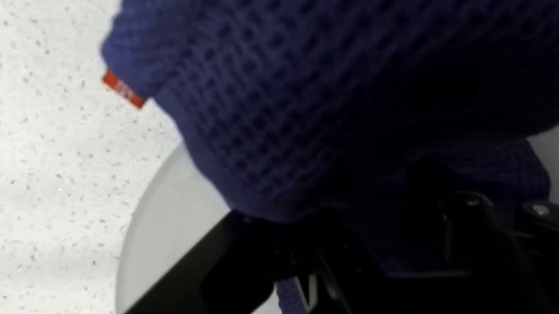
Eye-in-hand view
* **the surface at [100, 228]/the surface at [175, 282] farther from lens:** The surface at [100, 228].
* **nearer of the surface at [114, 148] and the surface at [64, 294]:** The surface at [114, 148].
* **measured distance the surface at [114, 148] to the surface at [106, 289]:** 0.09 meters.
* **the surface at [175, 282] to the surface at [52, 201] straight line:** 0.17 meters.
